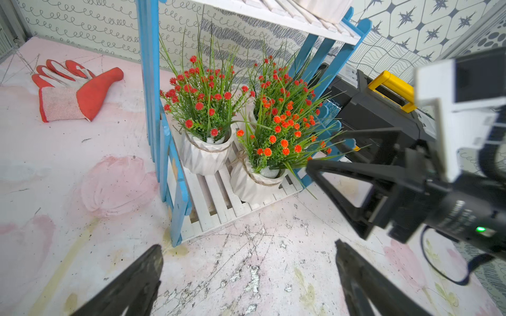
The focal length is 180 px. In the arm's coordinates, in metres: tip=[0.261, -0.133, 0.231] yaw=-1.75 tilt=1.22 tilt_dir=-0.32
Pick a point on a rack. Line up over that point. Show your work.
Rack: pixel (180, 187)
Going straight down, the gripper lands at: (195, 296)
Gap right in the picture ≈ -0.047 m
Gap up in the picture ≈ 0.057 m
Picture right, in the arm's axes = (cos(yaw), sin(yaw)) = (cos(-1.75), sin(-1.75)) = (-0.178, -0.984)
Picture up, in the arm's axes = (-sin(yaw), cos(yaw)) = (0.984, -0.178)
Move = gap right × picture right + gap up × picture up = -0.047 × (-0.178, -0.984) + 0.057 × (0.984, -0.178) = (0.064, 0.036) m
Target = tip + move = (0.261, -0.133) + (0.064, 0.036) = (0.325, -0.097) m
Length of the move = √(0.064² + 0.036²) = 0.073 m
Already lined up (within 0.02 m)? 0.073 ≥ 0.02, so no
